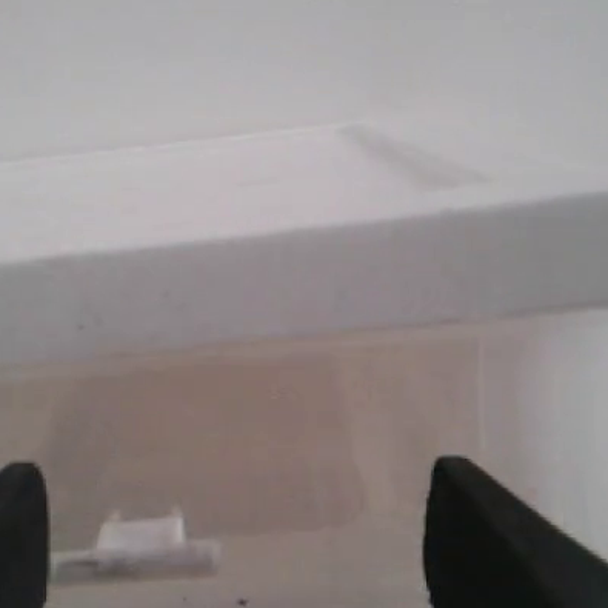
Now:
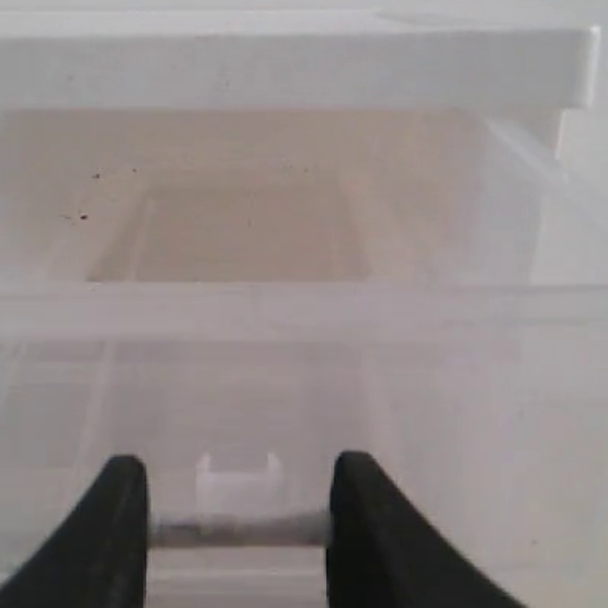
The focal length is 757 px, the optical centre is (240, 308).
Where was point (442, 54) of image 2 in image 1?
[419, 250]
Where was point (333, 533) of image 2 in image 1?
on the gripper
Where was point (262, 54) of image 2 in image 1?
[150, 276]
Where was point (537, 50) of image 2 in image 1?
[565, 229]
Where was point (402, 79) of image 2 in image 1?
[364, 290]
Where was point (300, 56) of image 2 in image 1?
[207, 273]
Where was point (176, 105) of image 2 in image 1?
[33, 359]
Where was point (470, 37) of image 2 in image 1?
[458, 222]
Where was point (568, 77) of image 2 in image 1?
out of view
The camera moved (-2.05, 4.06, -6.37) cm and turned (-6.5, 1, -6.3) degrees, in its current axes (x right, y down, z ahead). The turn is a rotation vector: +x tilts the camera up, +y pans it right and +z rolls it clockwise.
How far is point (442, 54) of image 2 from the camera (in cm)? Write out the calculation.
Same point in image 1: (419, 250)
Lens distortion: small
With the camera's turn undone = (419, 250) rotated by (6.5, -1, 6.3) degrees = (418, 183)
Parallax in y = 183 - 54 = 129 px
Pixels from centre = 183 - 308 = -125 px
Depth = (focal length * move down - pixels from centre * move ahead) / parallax = (757 * 4.06 - (-125) * (-6.37)) / 129 = (3073.42 - 796.25) / 129 = 2277.17 / 129 = 17.7 cm
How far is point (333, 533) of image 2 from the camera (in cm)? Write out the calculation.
Same point in image 1: it moves with the camera, so can't triangulate
Estimated depth: about 10.4 cm
